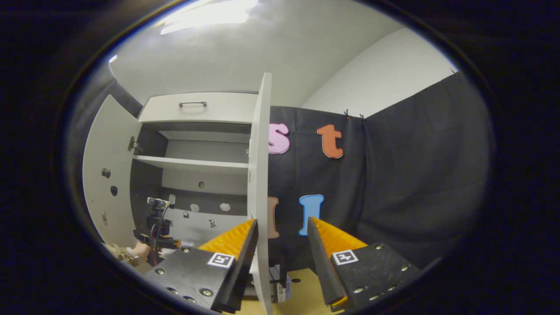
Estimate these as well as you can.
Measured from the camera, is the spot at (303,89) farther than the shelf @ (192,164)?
yes
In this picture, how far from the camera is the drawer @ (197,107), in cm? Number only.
42.0
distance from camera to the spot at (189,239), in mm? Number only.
513
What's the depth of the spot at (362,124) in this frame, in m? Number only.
0.968
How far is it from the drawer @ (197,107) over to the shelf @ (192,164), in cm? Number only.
24.0
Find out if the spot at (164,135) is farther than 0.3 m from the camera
yes
